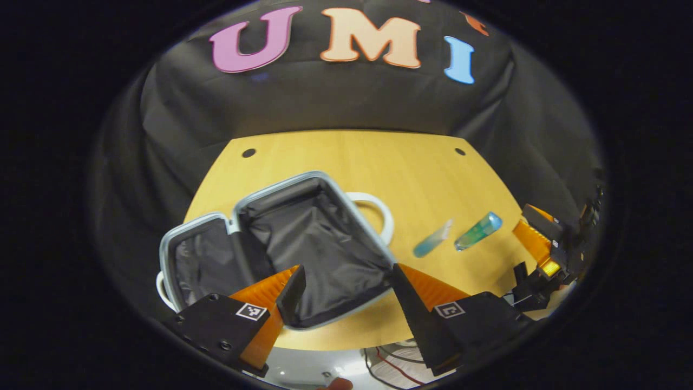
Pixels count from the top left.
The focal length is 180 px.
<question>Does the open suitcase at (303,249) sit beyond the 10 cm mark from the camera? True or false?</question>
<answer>True.</answer>
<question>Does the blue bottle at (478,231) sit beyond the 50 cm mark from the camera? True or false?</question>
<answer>False.</answer>
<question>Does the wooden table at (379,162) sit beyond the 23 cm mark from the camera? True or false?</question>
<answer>True.</answer>
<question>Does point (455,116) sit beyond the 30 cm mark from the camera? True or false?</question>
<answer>True.</answer>
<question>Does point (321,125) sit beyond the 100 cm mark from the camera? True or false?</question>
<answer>False.</answer>
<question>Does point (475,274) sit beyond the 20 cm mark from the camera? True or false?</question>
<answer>True.</answer>
